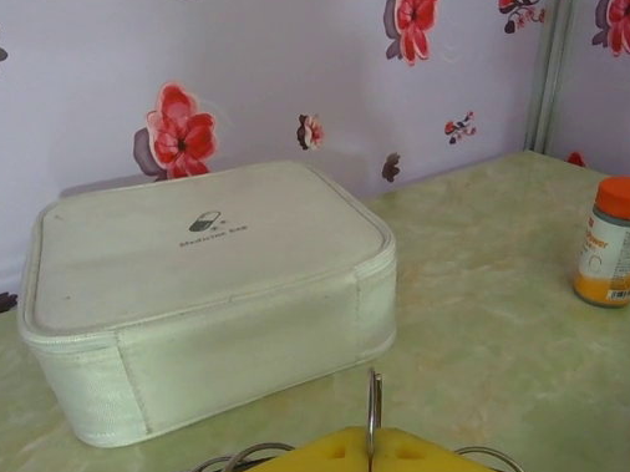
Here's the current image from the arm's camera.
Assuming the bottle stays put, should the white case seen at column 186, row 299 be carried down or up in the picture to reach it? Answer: up
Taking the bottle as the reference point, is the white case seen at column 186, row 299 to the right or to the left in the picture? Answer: left
